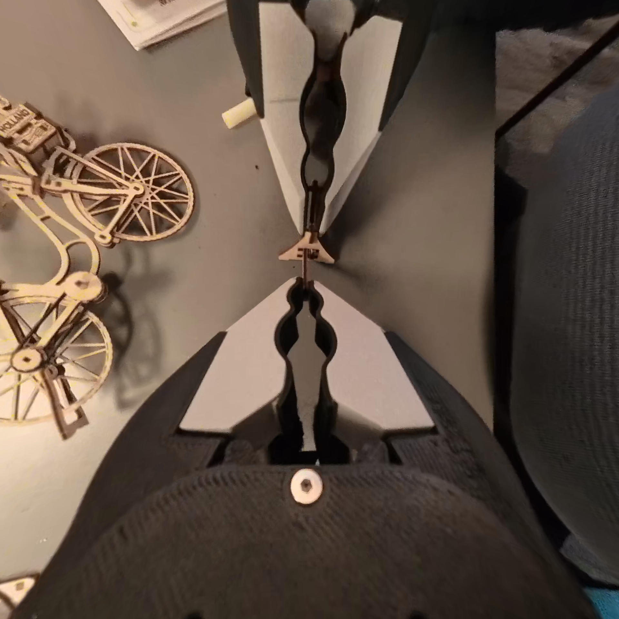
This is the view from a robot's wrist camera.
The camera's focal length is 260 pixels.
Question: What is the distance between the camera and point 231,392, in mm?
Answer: 73 millimeters

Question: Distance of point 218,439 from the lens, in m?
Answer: 0.062 meters

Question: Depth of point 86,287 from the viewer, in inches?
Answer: 5.6 inches

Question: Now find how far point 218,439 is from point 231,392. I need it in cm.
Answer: 1.3 centimeters

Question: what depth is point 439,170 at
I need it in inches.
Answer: 8.2 inches

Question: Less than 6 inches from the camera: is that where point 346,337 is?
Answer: Yes

